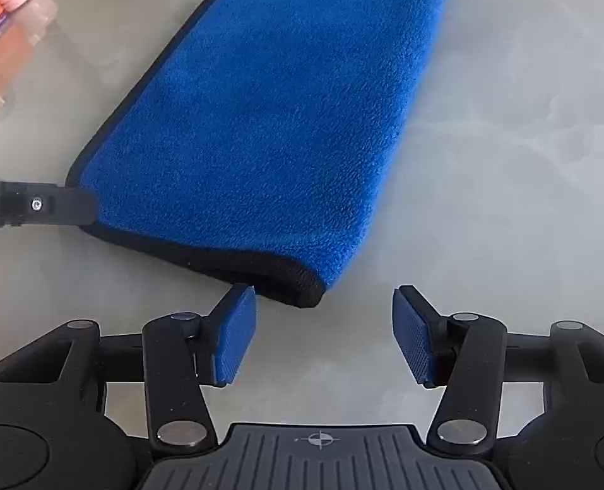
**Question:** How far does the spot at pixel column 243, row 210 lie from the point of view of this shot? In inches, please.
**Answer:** 8 in

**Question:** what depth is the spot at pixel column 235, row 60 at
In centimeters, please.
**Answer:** 27 cm

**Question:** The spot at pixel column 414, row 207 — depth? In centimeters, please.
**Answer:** 20 cm

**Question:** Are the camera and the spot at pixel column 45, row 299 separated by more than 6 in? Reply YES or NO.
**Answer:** YES

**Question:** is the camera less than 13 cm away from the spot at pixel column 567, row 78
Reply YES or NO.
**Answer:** NO

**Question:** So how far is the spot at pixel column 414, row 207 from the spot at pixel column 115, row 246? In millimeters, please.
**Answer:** 161 mm

